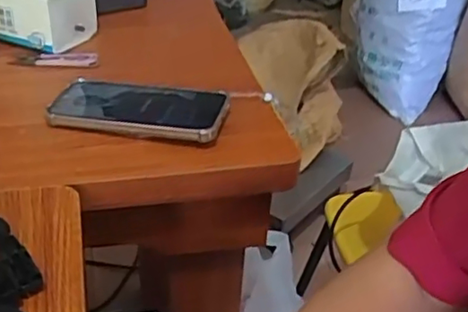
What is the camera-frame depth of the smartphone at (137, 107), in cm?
59.9
